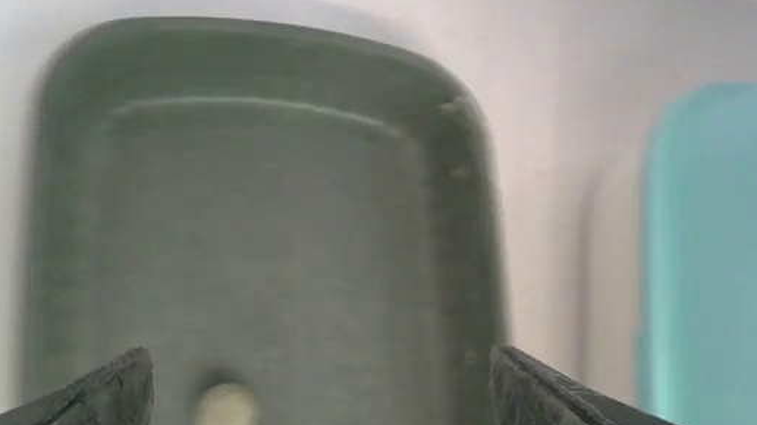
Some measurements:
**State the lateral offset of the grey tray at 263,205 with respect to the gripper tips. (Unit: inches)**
Left by 1.5 inches.

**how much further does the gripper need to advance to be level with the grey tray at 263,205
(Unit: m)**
~0.192 metres.

